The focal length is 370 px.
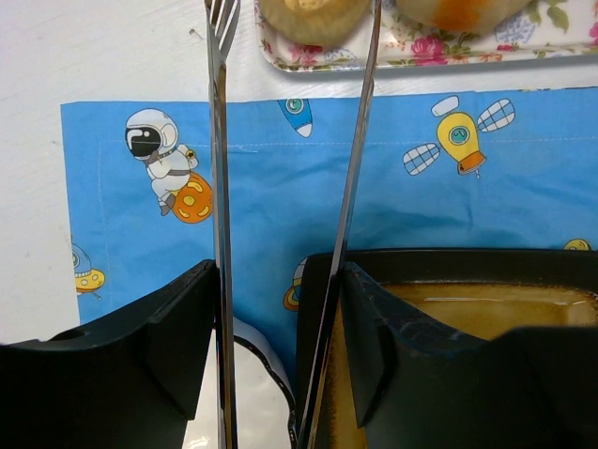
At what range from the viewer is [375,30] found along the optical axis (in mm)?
223

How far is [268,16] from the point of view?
0.20m

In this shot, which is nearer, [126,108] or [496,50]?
[496,50]

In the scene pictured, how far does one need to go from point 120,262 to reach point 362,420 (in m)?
0.22

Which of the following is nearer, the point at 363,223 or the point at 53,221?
the point at 363,223

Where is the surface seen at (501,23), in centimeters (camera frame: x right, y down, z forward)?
(11.8, -11.6, 21.5)

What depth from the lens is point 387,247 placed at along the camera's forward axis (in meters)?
0.23

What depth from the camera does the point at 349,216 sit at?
9.23 inches

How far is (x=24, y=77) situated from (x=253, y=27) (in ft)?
0.55

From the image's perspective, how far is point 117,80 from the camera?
24.6 cm

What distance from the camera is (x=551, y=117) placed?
0.721ft

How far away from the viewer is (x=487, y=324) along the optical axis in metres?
0.23

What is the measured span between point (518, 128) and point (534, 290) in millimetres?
97

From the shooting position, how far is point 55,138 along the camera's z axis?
0.26 metres

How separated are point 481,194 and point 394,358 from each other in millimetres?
191

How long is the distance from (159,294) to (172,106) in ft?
0.58

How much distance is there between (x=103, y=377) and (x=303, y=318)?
0.18 meters

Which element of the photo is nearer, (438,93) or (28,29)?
(438,93)

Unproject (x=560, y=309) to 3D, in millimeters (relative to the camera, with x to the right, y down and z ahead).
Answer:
(159, 51, 224)

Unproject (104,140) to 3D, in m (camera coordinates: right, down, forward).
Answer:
(-0.134, -0.058, 0.250)

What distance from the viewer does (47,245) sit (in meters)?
0.27
